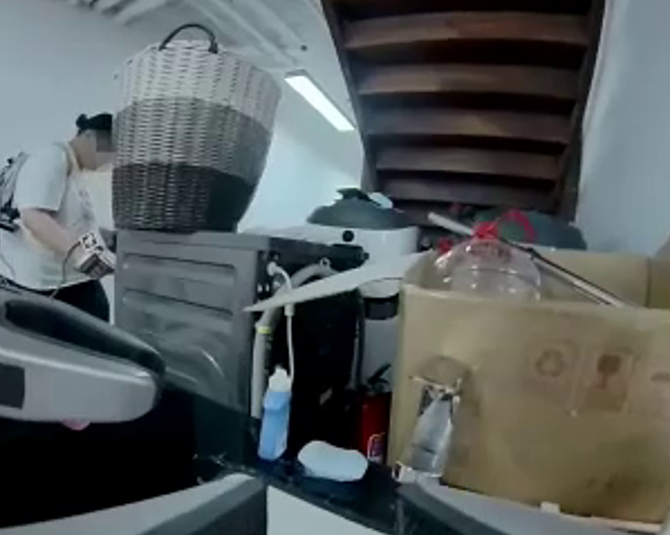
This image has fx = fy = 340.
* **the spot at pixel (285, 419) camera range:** 15.9 in
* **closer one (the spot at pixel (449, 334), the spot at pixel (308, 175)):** The spot at pixel (449, 334)
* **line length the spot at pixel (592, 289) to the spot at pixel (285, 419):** 23.9 in
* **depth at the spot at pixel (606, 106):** 54.9 in
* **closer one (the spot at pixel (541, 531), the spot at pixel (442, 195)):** The spot at pixel (541, 531)
